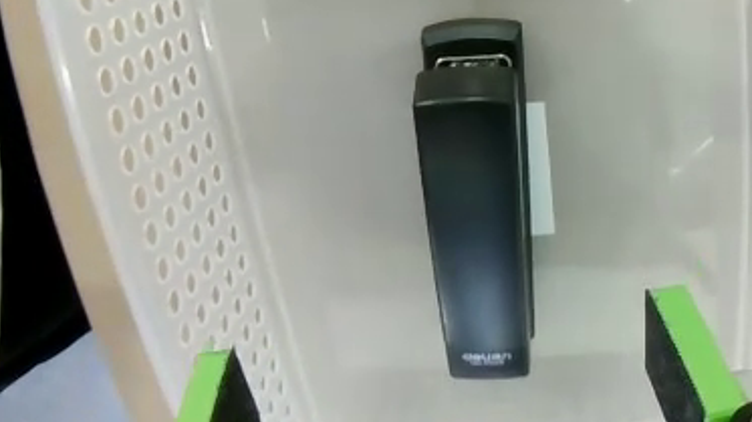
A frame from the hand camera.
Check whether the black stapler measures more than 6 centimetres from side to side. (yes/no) No
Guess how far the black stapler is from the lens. 20.5 centimetres
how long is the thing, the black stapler 11.8 centimetres
